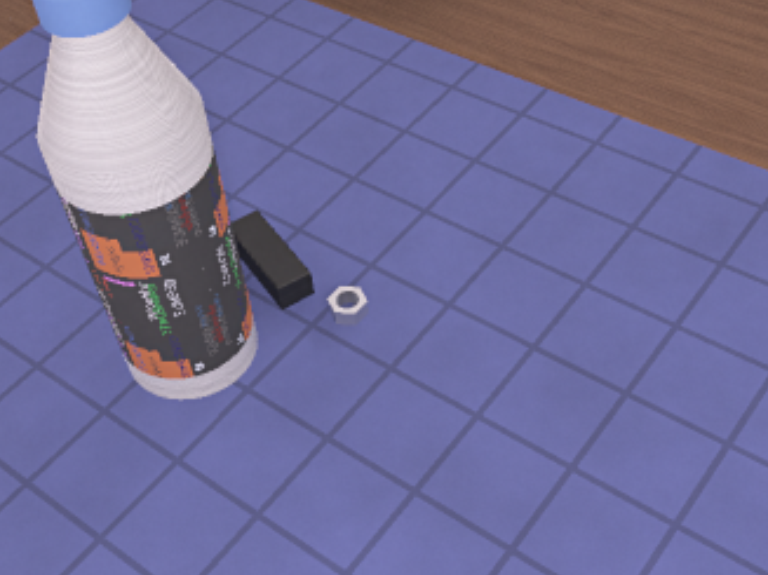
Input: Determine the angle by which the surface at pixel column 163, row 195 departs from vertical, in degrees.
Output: 0 degrees
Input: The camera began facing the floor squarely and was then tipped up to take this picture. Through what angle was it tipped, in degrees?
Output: 43 degrees
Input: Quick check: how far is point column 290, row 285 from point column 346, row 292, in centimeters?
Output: 3 cm
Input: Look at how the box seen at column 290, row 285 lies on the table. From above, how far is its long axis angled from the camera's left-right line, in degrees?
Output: 57 degrees
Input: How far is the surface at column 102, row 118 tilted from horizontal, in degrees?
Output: 65 degrees
